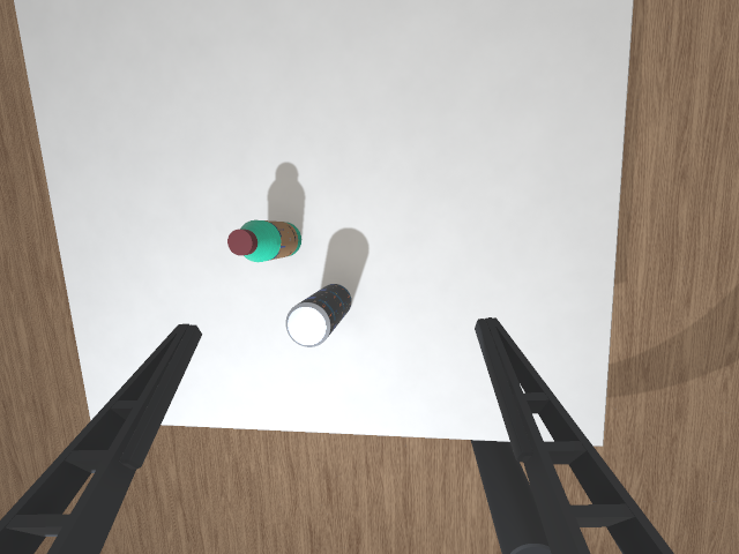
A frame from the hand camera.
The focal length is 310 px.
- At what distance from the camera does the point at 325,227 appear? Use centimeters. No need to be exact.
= 47
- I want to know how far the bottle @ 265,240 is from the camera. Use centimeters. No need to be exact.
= 38
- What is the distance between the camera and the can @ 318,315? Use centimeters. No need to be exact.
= 35
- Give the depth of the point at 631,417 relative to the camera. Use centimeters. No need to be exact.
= 105
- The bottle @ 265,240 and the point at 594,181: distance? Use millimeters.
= 431
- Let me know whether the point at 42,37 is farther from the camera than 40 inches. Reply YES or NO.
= NO
